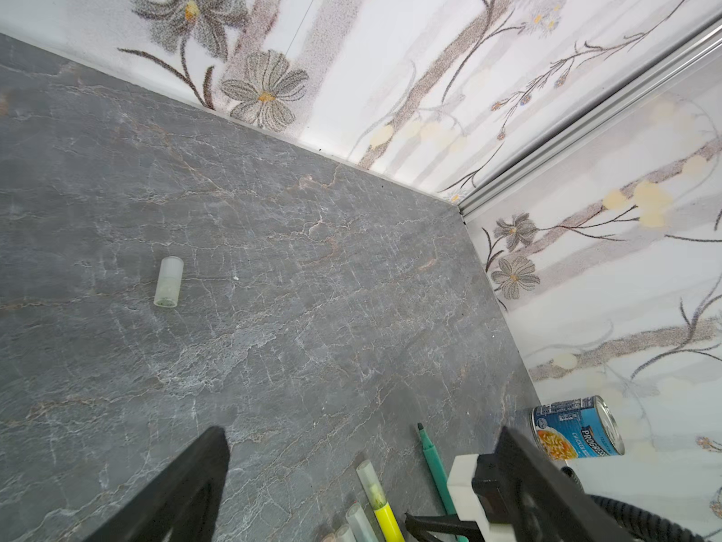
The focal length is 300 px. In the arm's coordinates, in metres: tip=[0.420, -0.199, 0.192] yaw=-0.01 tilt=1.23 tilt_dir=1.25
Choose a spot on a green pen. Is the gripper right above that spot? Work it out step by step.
Green pen: at (435, 469)
Going straight down, the gripper lands at: (186, 483)
Offset right in the image: about 0.254 m
Offset up in the image: about 0.021 m
Image right, in the arm's axes = (cos(yaw), sin(yaw)) = (cos(-0.01), sin(-0.01)) = (1.000, -0.010)
Image up, in the arm's axes = (-sin(yaw), cos(yaw)) = (0.010, 1.000)
Move = offset right * image right + offset up * image up = 0.254 * (1.000, -0.010) + 0.021 * (0.010, 1.000) = (0.254, 0.018) m
Target = tip + move = (0.420, -0.199) + (0.254, 0.018) = (0.674, -0.181) m
Length of the move = sqrt(0.254^2 + 0.018^2) = 0.255 m
Lined up (within 0.02 m)? 0.255 >= 0.02, so no
